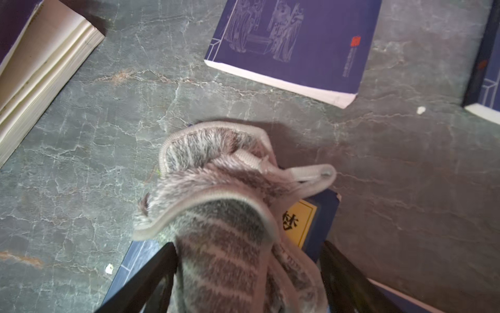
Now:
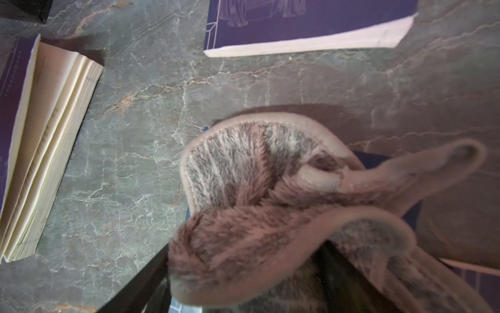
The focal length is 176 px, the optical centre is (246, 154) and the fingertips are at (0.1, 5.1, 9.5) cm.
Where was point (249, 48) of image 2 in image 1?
[241, 72]
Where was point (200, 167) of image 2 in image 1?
[178, 157]
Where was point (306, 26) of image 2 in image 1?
[288, 72]
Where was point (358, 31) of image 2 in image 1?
[320, 90]
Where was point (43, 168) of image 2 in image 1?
[16, 113]
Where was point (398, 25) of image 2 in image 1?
[346, 96]
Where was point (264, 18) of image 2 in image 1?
[259, 53]
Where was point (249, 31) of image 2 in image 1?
[244, 59]
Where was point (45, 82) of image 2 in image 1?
[39, 31]
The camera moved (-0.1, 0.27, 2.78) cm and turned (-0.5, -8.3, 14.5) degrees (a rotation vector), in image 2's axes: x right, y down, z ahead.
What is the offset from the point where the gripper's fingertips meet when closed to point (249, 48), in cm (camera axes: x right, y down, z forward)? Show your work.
In image 1: (241, 72)
Lens distortion: small
Without the rotation = (241, 72) rotated by (0.5, 8.3, -14.5) degrees = (246, 71)
Disparity in y = 71 − 48 = 23 px
Pixels from centre = 71 − 154 = -83 px
Depth = (focal length × move down − pixels from centre × move ahead) / disparity = (176 × 0.27 − (-83) × 2.78) / 23 = (47.52 − (-230.74)) / 23 = 278.26 / 23 = 12.1 cm
Right of the camera ≈ 0.2 cm
Down from the camera ≈ -6.8 cm
Offset = (right, down, depth) − fingertips = (0.2, -6.8, 12.1) − (0.1, 5.1, 9.5) = (0.1, -11.9, 2.6) cm
Between the fingers? no
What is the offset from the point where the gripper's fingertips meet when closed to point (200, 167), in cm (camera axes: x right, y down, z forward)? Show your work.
In image 1: (178, 157)
Lens distortion: small
Without the rotation = (178, 157) rotated by (0.5, 8.3, -14.5) degrees = (208, 168)
Disparity in x = 208 − 200 = 8 px, too small to triangulate
Depth ≈ 12.5 cm
Right of the camera = (x − centre x) × depth / focal length = (200 − 246) × 12.5 / 176 = -3.3 cm
Down from the camera = (y − centre y) × depth / focal length = (167 − 154) × 12.5 / 176 = 0.9 cm
Offset = (right, down, depth) − fingertips = (-3.3, 0.9, 12.5) − (0.1, 5.1, 9.5) = (-3.4, -4.2, 3.0) cm
Between the fingers? no
